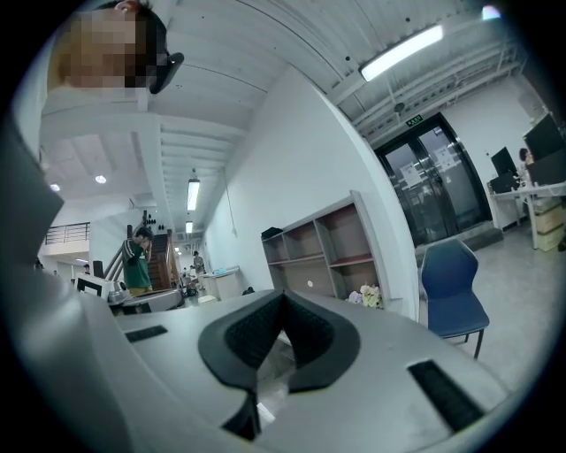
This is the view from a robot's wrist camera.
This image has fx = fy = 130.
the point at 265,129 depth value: 124 centimetres
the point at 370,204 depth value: 62 centimetres
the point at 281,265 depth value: 122 centimetres
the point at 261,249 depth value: 145 centimetres
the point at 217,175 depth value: 245 centimetres
